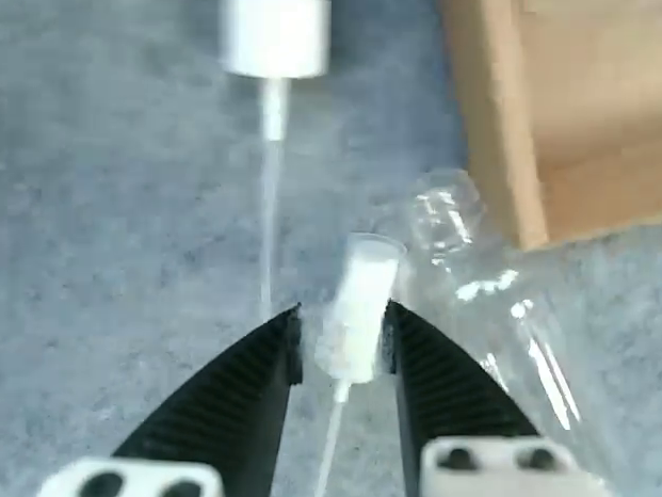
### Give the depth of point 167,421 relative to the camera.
3.5 inches.

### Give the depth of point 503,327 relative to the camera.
6.3 inches.

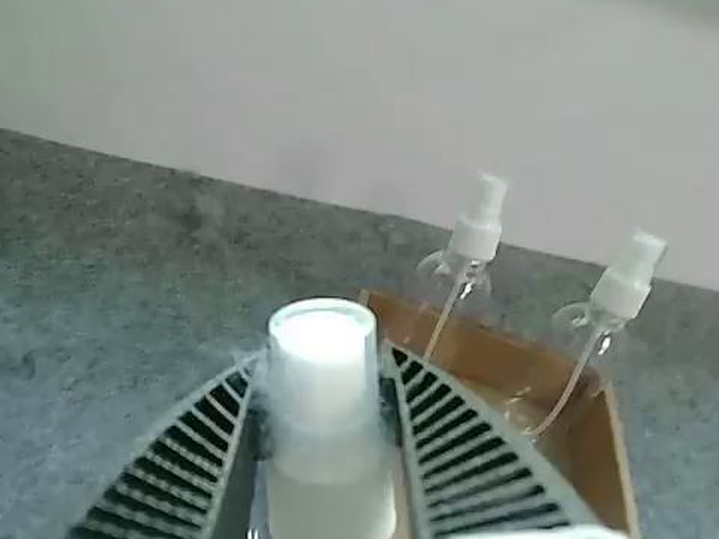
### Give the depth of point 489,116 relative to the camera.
18.6 inches.

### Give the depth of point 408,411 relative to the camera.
4.4 inches.

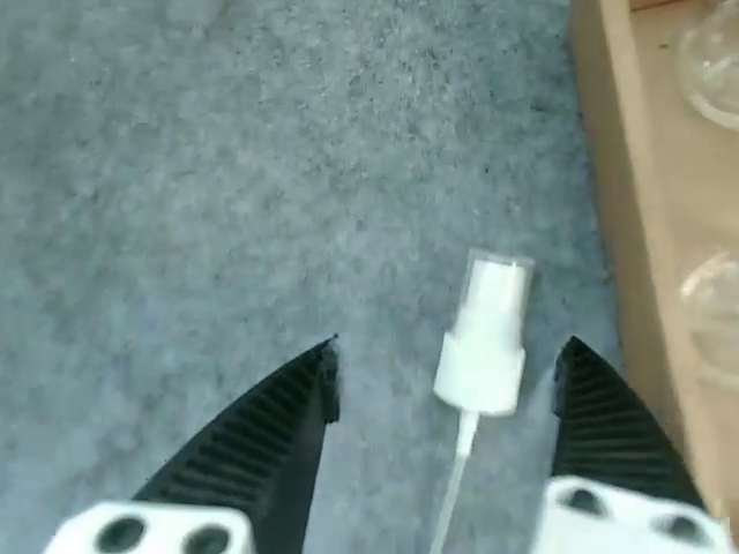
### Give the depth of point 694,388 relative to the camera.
4.2 inches.

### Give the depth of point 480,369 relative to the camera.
5.3 inches.

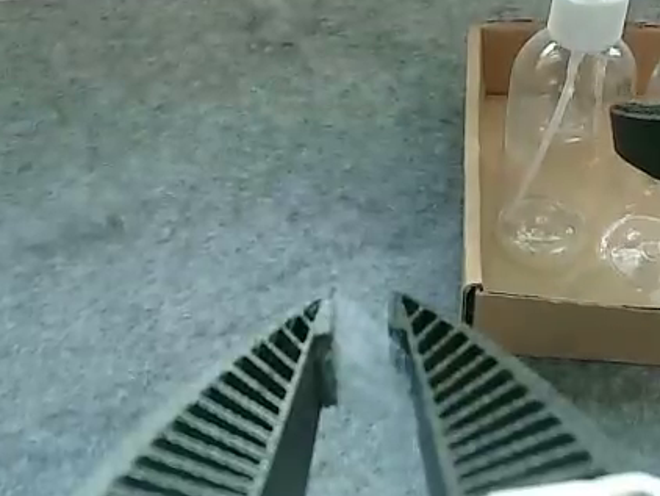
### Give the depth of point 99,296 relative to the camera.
11.5 inches.

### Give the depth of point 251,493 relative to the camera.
3.5 inches.

